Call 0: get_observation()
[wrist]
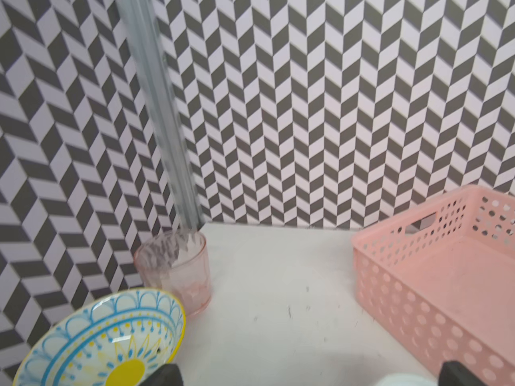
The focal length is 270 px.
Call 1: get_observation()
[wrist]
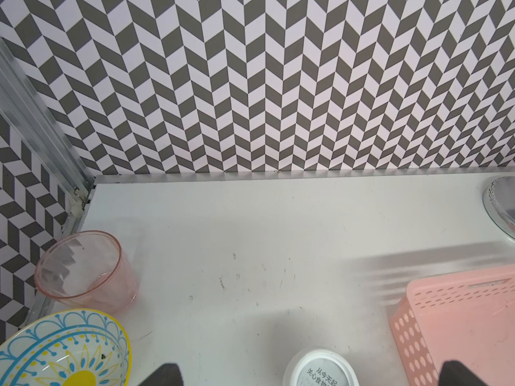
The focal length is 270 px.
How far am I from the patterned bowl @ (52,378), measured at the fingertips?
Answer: Around 31.4 cm.
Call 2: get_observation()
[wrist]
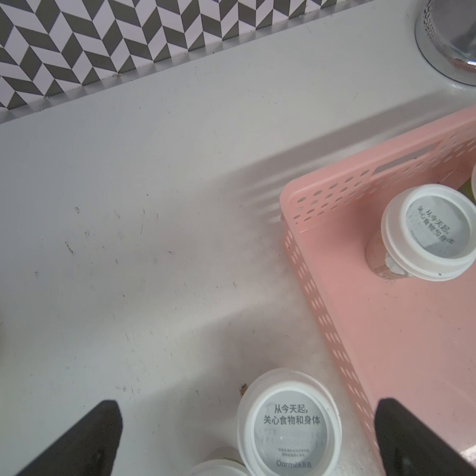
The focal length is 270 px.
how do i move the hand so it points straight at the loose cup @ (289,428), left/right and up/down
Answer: Right: 4.0 cm, then down: 9.3 cm.
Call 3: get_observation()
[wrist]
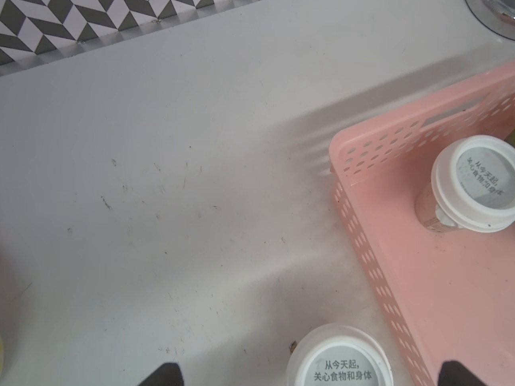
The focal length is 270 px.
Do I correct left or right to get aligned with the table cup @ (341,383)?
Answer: Right.
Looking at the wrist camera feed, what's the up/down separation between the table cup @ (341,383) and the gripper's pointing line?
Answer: Down: 8.6 cm.
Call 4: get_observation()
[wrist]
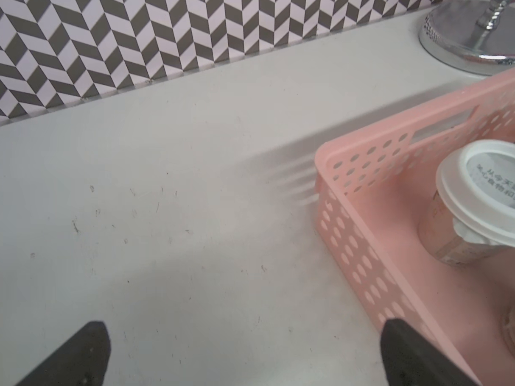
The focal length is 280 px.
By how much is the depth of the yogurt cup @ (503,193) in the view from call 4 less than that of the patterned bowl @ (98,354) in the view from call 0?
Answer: 6.8 cm.
